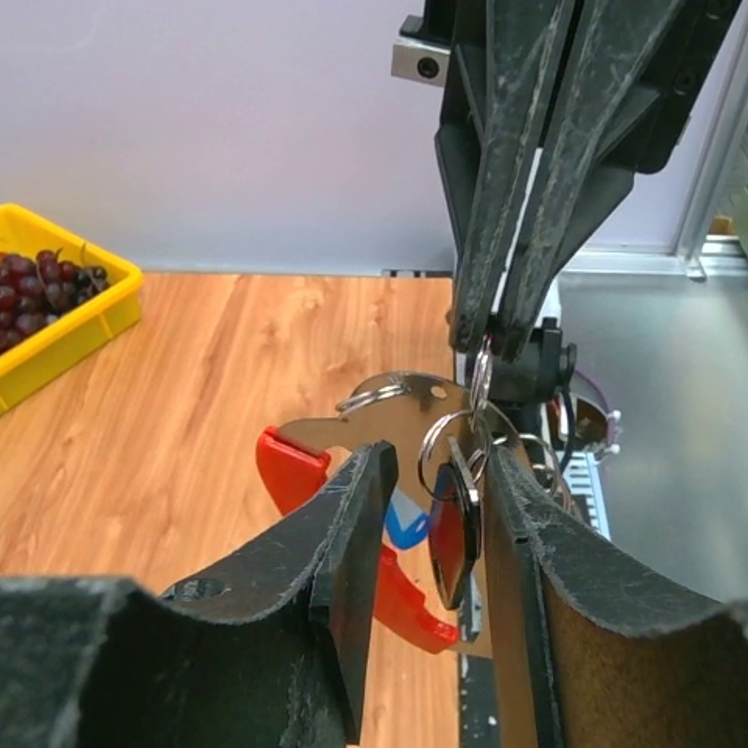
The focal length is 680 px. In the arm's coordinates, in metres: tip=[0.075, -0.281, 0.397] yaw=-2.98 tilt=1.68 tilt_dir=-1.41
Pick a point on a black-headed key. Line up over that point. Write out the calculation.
Black-headed key: pixel (452, 538)
Going straight down, the gripper lands: below the picture
Offset right in the picture ≈ 0.006 m
Offset up in the picture ≈ -0.008 m (measured parallel to the ground, though from here the point appears above the landing spot)
Picture right, in the arm's axes = (cos(yaw), sin(yaw)) = (cos(-2.98), sin(-2.98)) = (-0.987, -0.161)
Picture up, in the arm's axes = (-sin(yaw), cos(yaw)) = (0.161, -0.987)
Move = offset right * picture right + offset up * picture up = 0.006 * (-0.987, -0.161) + (-0.008) * (0.161, -0.987) = (-0.007, 0.007) m
New position = tip + move = (0.075, -0.281) + (-0.007, 0.007) = (0.068, -0.274) m
Length of the move = sqrt((-0.007)^2 + 0.007^2) = 0.010 m
Lined up to begin with (within 0.02 m)? 0.010 < 0.02, so yes
